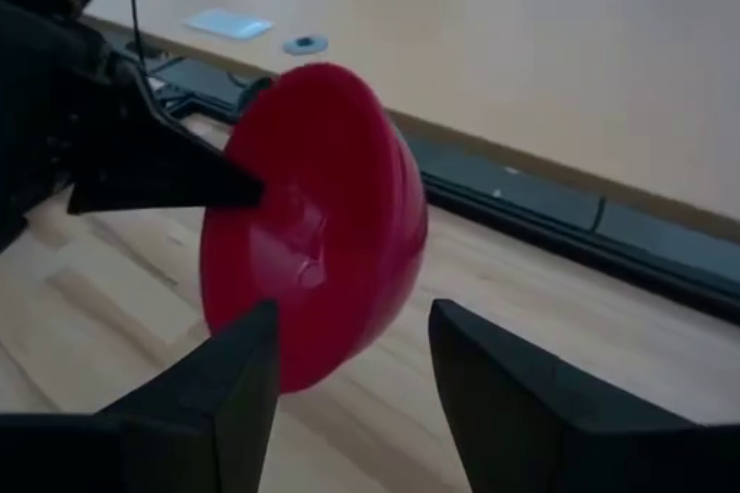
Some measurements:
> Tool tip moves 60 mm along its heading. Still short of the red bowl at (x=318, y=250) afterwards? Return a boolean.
true
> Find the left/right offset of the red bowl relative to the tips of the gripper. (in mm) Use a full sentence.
Measured sideways from the fingers, the position of the red bowl is 4 mm left.
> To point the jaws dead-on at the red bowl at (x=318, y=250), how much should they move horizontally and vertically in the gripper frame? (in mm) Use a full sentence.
To center the red bowl at (x=318, y=250) on the tool axis, the gripper moves 4 mm left and 23 mm down.
